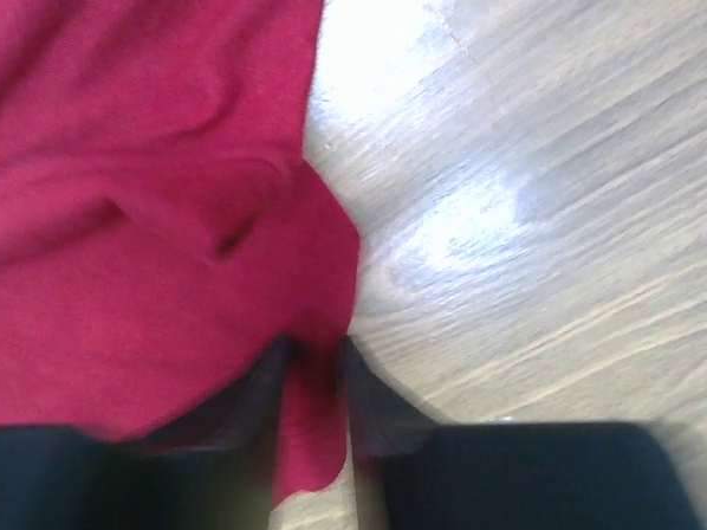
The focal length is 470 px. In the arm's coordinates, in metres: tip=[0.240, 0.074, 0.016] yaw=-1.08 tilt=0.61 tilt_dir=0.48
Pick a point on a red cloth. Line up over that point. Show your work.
Red cloth: pixel (146, 227)
Spot straight below the gripper: (313, 344)
Error right in the image ≈ -0.049 m
Error up in the image ≈ 0.039 m
Image right, in the arm's axes = (cos(yaw), sin(yaw)) = (cos(-1.08), sin(-1.08)) = (0.471, -0.882)
Image up, in the arm's axes = (-sin(yaw), cos(yaw)) = (0.882, 0.471)
Move = error right * image right + error up * image up = -0.049 * (0.471, -0.882) + 0.039 * (0.882, 0.471) = (0.011, 0.062) m
Target = tip + move = (0.240, 0.074) + (0.011, 0.062) = (0.251, 0.136) m
Distance to move = sqrt(0.011^2 + 0.062^2) = 0.063 m
Lined up to begin with (within 0.02 m)? 0.063 >= 0.02, so no
